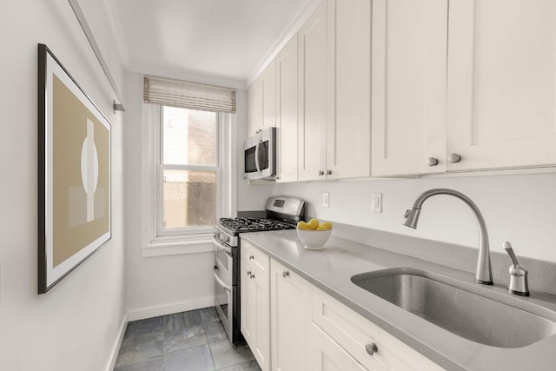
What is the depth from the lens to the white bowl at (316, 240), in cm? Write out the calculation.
Edges: (296, 230), (331, 231)
Actual span across the line of sight ≈ 20.8 cm
Apparent span = √((331 - 296)² + (231 - 230)²) = 35 px
Focal length ≈ 270 px
Depth = focal length · actual span / apparent span = 270 · 20.8 / 35 = 160.5 cm
